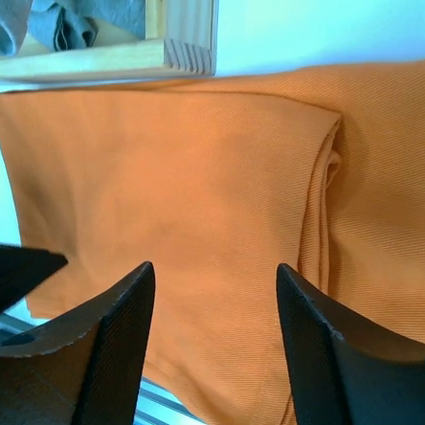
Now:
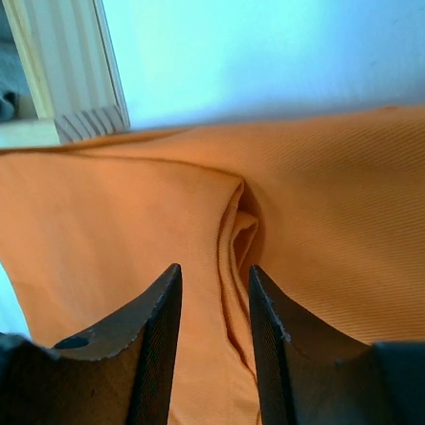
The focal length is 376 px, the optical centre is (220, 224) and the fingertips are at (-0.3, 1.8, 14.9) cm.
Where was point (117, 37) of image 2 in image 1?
out of view
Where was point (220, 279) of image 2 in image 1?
[303, 211]
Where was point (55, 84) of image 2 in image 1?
[172, 8]
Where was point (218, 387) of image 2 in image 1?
[258, 332]
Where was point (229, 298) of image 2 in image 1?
[308, 228]
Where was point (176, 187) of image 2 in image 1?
[268, 120]
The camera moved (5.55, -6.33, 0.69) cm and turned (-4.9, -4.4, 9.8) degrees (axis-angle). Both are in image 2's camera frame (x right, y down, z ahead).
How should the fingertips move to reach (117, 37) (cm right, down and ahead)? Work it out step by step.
Same point in image 1: out of view, so can't triangulate
Depth by eye ≈ 22.2 cm
Right of the camera = (x − centre x) × depth / focal length = (117 − 220) × 22.2 / 376 = -6.1 cm
Down from the camera = (y − centre y) × depth / focal length = (37 − 224) × 22.2 / 376 = -11.0 cm
From the fingertips = (right, down, depth) − fingertips = (-6.1, -11.0, 22.2) − (-0.3, 1.8, 14.9) = (-5.8, -12.8, 7.3) cm
Between the fingers? no
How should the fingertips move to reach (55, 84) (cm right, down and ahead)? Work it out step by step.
Same point in image 1: (172, 8)
Lens distortion: small
With the camera's turn undone = (172, 8) rotated by (4.9, 4.4, -9.8) degrees = (159, -25)
Parallax in y = -25 − 84 = -109 px
Pixels from centre = -25 − 224 = -249 px
Depth = (focal length × move down − pixels from centre × move ahead) / parallax = (376 × (-6.33) − (-249) × 0.69) / (-109) = (-2380.08 − (-171.81)) / (-109) = -2208.27 / (-109) = 20.3 cm
Right of the camera = (x − centre x) × depth / focal length = (55 − 220) × 20.3 / 376 = -8.9 cm
Down from the camera = (y − centre y) × depth / focal length = (84 − 224) × 20.3 / 376 = -7.6 cm
From the fingertips = (right, down, depth) − fingertips = (-8.9, -7.6, 20.3) − (-0.3, 1.8, 14.9) = (-8.6, -9.4, 5.4) cm
Between the fingers? no
